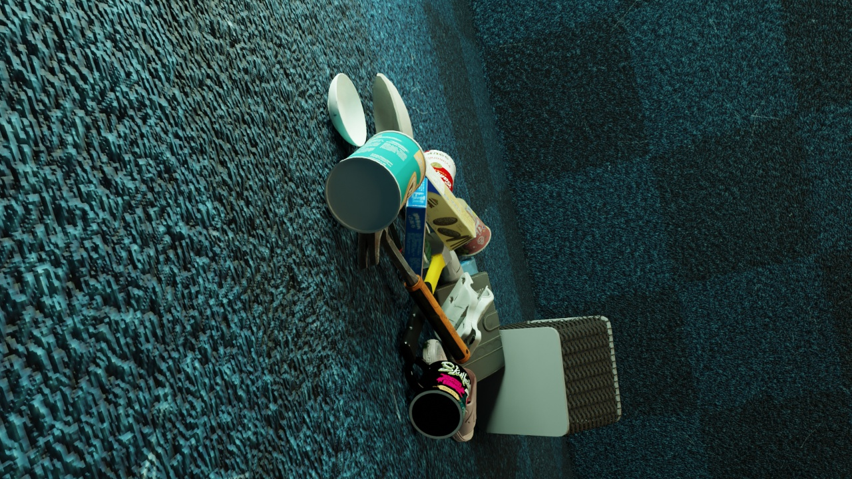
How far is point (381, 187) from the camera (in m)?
0.77
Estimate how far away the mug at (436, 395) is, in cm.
94.7
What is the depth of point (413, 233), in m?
0.98
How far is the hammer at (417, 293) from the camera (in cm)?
93.7
